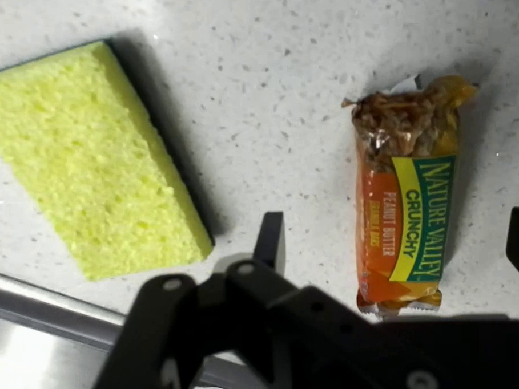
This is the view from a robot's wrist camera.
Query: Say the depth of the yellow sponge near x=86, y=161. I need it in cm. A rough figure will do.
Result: 18 cm
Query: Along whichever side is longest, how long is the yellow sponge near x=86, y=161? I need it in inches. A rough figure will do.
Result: 4 in
